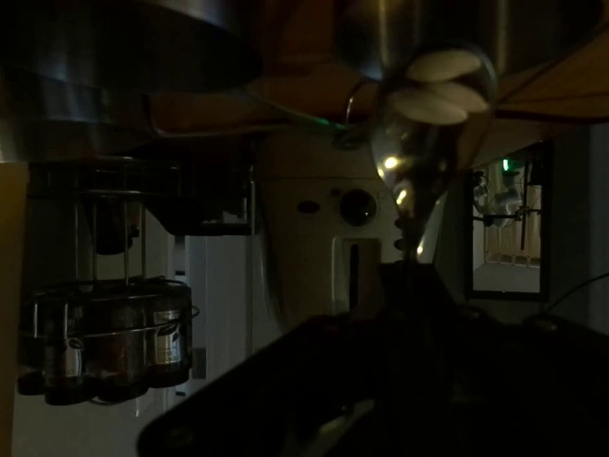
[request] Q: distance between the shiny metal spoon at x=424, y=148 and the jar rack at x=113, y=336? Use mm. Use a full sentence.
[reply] The direct distance between the shiny metal spoon at x=424, y=148 and the jar rack at x=113, y=336 works out to 372 mm.
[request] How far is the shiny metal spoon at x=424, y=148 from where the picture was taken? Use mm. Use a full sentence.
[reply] Seen from the camera, the shiny metal spoon at x=424, y=148 lies at a depth of 135 mm.
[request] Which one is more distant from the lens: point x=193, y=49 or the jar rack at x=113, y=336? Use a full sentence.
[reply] From the camera's viewpoint, the farther of point x=193, y=49 and the jar rack at x=113, y=336 is the jar rack at x=113, y=336.
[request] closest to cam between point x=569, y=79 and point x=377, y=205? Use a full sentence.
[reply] Depth-wise, of point x=569, y=79 and point x=377, y=205, the nearer is point x=569, y=79.
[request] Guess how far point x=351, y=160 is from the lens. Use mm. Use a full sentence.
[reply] The z-distance from the camera to point x=351, y=160 is 318 mm.
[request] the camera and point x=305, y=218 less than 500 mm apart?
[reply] Yes
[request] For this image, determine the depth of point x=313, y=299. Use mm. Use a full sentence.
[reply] The range from the camera to point x=313, y=299 is 343 mm.
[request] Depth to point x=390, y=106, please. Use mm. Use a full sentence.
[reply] The distance between the lens and point x=390, y=106 is 134 mm.
